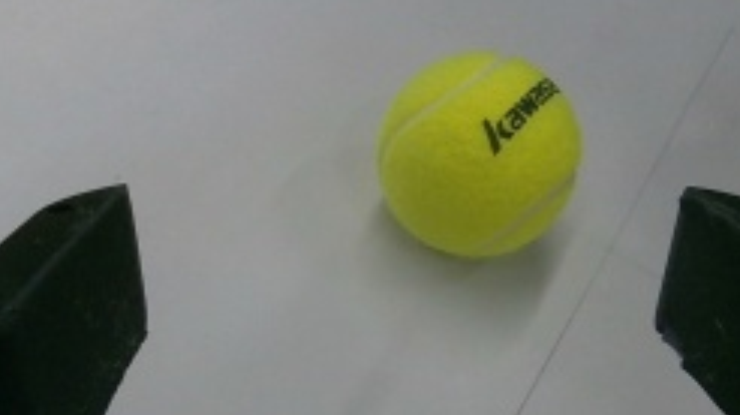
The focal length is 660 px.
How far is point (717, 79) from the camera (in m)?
0.319
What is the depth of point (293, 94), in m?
0.274
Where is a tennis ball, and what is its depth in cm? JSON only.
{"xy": [482, 136], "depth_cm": 18.5}
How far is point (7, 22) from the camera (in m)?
0.281
